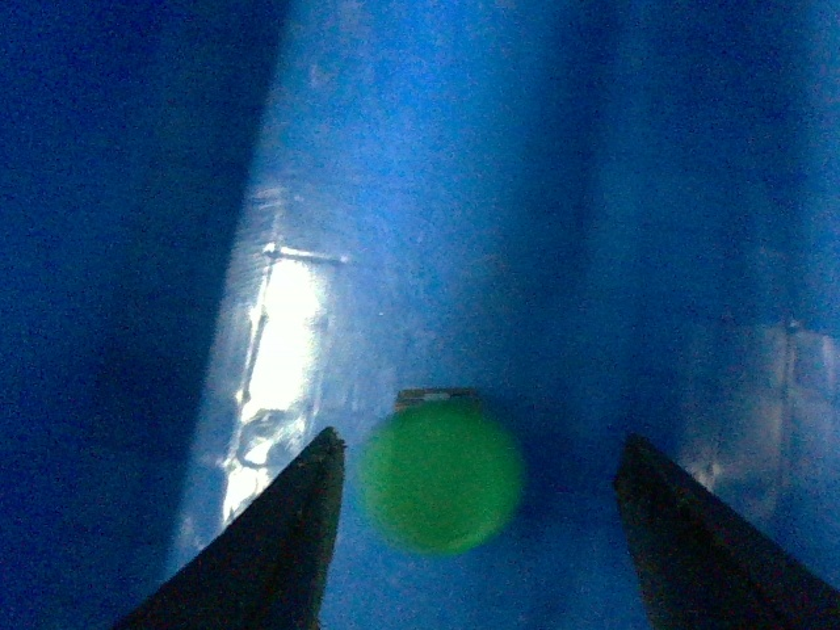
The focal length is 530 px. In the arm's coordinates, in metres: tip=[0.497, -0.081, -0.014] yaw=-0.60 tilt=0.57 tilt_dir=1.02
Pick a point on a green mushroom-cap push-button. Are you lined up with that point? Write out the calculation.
Green mushroom-cap push-button: at (441, 477)
Going straight down, the gripper lands at: (473, 433)
Gap right in the picture ≈ -0.007 m
Gap up in the picture ≈ -0.010 m
Picture right, in the arm's axes = (cos(yaw), sin(yaw)) = (cos(-0.60), sin(-0.60)) = (0.825, -0.565)
Picture up, in the arm's axes = (-sin(yaw), cos(yaw)) = (0.565, 0.825)
Move = gap right * picture right + gap up * picture up = -0.007 * (0.825, -0.565) + (-0.010) * (0.565, 0.825) = (-0.011, -0.004) m
New position = tip + move = (0.497, -0.081) + (-0.011, -0.004) = (0.486, -0.085) m
Distance to move = sqrt((-0.011)^2 + (-0.004)^2) = 0.012 m
Lined up (within 0.02 m)? 0.012 < 0.02, so yes
